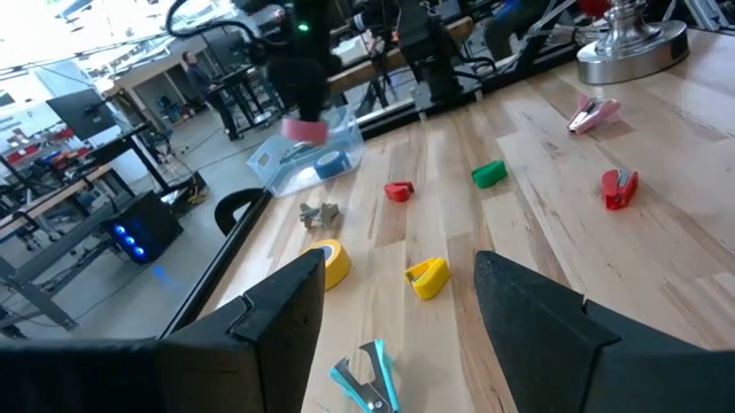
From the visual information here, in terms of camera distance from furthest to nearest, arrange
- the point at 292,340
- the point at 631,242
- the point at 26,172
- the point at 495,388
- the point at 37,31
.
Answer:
the point at 37,31, the point at 26,172, the point at 631,242, the point at 495,388, the point at 292,340

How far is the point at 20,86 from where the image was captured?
3.750 meters

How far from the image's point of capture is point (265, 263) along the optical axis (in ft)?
1.655

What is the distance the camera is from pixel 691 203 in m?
0.289

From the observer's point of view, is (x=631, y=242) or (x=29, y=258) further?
(x=29, y=258)

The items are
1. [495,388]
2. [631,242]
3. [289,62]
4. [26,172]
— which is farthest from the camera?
[26,172]

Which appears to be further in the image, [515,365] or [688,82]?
[688,82]

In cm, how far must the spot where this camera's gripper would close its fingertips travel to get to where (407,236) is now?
30.9

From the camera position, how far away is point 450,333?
0.937ft

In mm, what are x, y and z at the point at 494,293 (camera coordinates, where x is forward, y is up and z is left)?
(94, -21, -32)

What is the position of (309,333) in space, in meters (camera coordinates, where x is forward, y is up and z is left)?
(0.087, -0.029, 0.014)

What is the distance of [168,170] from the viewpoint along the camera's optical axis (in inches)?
176.55

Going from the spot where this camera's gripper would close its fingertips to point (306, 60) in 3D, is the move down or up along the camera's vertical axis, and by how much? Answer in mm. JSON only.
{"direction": "up", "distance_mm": 191}

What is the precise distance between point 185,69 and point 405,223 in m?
5.282

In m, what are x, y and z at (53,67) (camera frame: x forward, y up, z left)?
(3.923, 1.524, 3.376)

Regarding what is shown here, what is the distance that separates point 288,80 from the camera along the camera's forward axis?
42.2 cm

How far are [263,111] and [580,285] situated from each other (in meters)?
5.479

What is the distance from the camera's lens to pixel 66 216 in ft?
11.326

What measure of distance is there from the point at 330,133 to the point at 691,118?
1.581ft

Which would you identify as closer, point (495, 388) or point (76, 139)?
point (495, 388)

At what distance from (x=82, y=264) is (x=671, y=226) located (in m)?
4.052

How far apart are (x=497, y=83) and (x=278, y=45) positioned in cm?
41.8

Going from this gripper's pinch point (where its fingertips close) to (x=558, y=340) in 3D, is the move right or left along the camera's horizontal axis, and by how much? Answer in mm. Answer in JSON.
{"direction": "right", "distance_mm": 25}

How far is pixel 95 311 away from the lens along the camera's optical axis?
2904 mm

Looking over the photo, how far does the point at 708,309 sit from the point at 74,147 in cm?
455.2

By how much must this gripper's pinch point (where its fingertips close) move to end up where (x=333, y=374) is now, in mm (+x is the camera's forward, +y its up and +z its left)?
(160, -101, 37)

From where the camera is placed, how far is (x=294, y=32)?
446 millimetres
